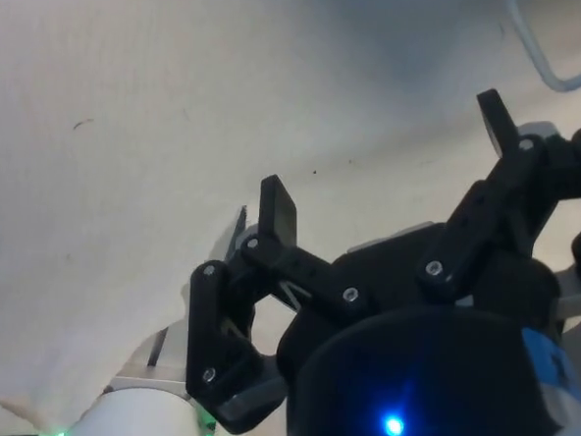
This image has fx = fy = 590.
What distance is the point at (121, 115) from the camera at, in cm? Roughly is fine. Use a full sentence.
The distance from the camera to the point at (121, 115) is 48 centimetres.

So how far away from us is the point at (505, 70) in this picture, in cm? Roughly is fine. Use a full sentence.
The range from the camera to the point at (505, 70) is 53 centimetres.

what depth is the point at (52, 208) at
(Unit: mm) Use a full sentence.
The estimated depth of the point at (52, 208) from the camera is 511 millimetres.

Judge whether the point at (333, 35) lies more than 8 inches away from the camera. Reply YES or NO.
YES.

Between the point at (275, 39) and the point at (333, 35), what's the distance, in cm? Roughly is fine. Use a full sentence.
The point at (275, 39) and the point at (333, 35) sit about 5 centimetres from each other.

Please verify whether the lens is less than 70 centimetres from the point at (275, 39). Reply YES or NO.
YES.

